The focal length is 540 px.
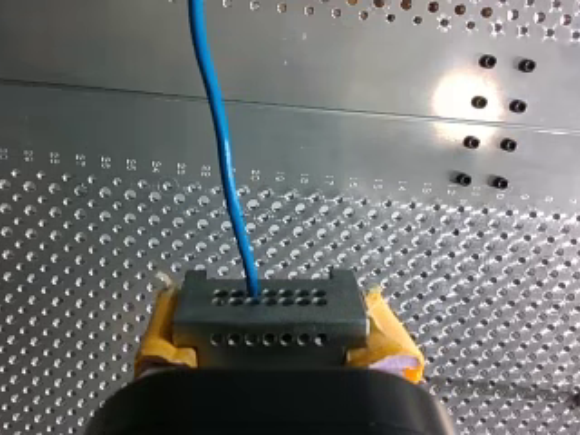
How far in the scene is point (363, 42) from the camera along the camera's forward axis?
0.417m

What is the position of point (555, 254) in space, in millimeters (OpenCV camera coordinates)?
(224, 32, 477)

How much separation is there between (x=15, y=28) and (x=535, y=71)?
39.1 cm

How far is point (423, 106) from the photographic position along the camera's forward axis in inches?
17.03

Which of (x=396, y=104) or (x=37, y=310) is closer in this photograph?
(x=396, y=104)

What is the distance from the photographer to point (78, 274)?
1.489ft

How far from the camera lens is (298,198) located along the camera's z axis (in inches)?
17.60

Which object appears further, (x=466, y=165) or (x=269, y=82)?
(x=466, y=165)

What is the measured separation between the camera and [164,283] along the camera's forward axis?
0.460m

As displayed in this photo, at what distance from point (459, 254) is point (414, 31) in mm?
184

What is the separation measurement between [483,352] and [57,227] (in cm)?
38.6

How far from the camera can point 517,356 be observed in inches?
19.71

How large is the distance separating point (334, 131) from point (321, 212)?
68 millimetres

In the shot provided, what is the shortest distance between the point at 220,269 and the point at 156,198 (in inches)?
3.14

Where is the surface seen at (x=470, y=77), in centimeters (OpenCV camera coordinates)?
(13.7, -10.7, 42.9)

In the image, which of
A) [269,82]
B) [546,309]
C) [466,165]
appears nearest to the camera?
[269,82]

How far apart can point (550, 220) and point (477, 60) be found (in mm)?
147

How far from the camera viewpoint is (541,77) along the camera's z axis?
0.432 m

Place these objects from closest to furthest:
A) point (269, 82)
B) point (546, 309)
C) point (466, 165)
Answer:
1. point (269, 82)
2. point (466, 165)
3. point (546, 309)

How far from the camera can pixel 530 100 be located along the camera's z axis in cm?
43.7

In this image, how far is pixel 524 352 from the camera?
1.640 ft

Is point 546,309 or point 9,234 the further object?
point 546,309

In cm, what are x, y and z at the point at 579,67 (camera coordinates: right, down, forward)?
(21.9, -11.3, 43.2)
